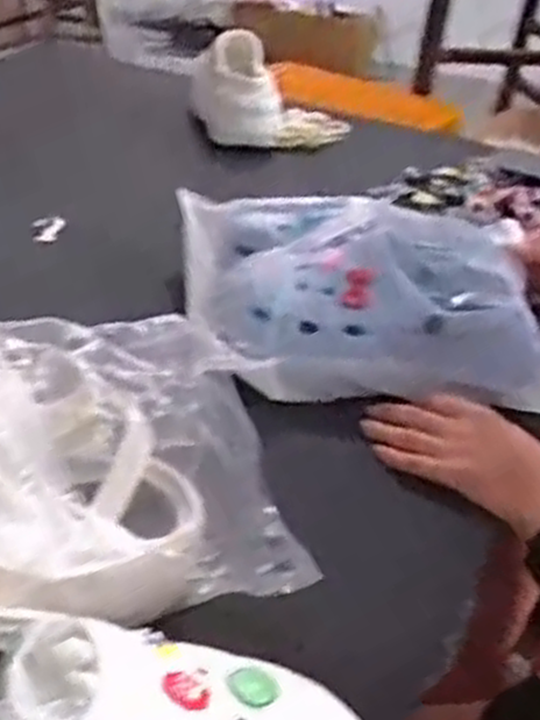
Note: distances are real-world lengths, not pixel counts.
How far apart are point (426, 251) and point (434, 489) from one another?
0.227 metres

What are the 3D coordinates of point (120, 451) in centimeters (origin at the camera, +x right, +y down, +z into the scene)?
(-8.5, 5.2, 52.4)

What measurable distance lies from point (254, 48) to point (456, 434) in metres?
0.739

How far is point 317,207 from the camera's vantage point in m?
0.895

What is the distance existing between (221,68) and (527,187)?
0.402 meters

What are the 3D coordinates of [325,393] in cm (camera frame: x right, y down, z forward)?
(4.5, 2.9, 78.1)

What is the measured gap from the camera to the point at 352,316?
0.789m

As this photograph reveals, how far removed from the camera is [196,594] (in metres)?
0.566

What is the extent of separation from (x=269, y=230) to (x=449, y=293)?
0.200 metres

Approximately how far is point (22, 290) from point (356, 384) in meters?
0.639

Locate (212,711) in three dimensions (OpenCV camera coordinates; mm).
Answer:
(-26, 162, 415)

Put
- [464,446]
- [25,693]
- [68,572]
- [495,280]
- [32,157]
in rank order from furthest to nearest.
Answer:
[32,157]
[495,280]
[464,446]
[68,572]
[25,693]

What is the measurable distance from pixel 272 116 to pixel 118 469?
802mm

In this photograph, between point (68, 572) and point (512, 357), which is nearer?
point (68, 572)

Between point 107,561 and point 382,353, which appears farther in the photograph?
point 382,353

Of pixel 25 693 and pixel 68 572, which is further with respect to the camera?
pixel 68 572

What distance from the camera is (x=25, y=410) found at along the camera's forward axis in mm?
504

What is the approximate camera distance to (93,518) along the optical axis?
1.545 feet

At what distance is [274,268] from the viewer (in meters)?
0.793

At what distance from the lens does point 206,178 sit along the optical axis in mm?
1224

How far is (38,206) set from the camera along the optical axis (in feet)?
4.077

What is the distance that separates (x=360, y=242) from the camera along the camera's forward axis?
2.673 feet

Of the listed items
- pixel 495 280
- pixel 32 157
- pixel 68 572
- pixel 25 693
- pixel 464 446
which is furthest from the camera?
pixel 32 157
